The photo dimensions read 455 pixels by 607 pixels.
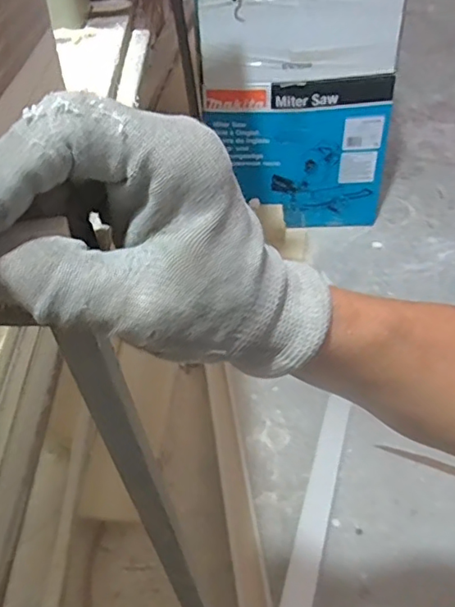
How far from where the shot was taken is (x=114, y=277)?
0.159m

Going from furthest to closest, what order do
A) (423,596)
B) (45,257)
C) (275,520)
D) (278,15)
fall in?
(278,15) → (275,520) → (423,596) → (45,257)

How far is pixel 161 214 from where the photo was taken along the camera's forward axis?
0.538 ft

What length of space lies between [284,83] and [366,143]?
0.759 ft

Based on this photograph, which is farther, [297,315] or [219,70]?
[219,70]

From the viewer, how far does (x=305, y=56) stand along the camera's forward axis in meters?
1.063

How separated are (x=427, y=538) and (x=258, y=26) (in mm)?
910

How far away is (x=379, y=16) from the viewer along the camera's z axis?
39.89 inches

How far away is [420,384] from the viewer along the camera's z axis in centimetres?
25.1

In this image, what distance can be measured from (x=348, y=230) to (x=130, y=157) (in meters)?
1.239

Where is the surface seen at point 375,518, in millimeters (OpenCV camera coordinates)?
(209, 307, 818)

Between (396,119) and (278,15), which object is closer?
(278,15)

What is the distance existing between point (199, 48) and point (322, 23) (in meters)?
0.243

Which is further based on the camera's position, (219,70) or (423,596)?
(219,70)

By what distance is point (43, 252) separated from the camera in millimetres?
153

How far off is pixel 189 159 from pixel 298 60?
102.1 cm

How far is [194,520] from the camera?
0.835 metres

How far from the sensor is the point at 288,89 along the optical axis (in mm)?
1110

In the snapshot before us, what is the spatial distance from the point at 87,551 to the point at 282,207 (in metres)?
0.856

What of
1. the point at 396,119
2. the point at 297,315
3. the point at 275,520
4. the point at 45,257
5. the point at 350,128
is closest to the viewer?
the point at 45,257

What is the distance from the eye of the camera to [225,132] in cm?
120.7

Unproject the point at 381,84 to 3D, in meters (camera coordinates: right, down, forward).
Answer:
(0.303, -0.437, 1.100)

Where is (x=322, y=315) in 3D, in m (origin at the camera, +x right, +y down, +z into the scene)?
(0.035, 0.004, 0.209)
